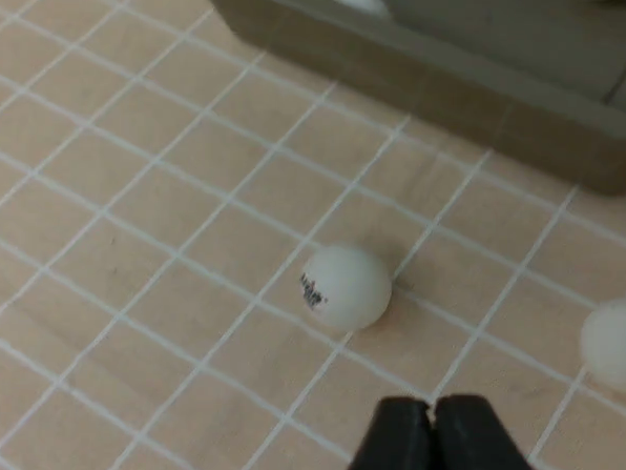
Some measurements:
What is the distance between the camera and the spot at x=141, y=156?
Answer:
approximately 0.501 m
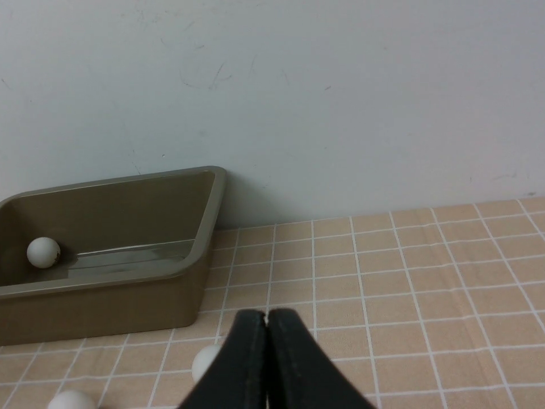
What is the distance between the camera and the spot at x=183, y=153?
Answer:
approximately 0.636 m
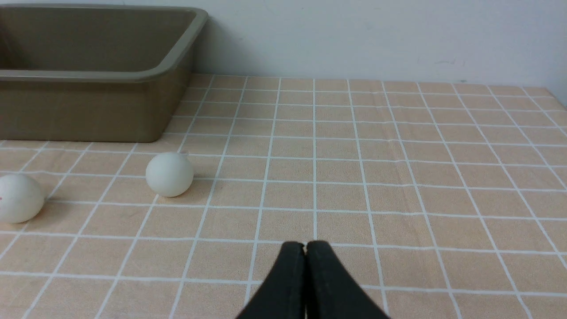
What is the distance between the camera and the spot at x=470, y=86?
Answer:
approximately 0.569 m
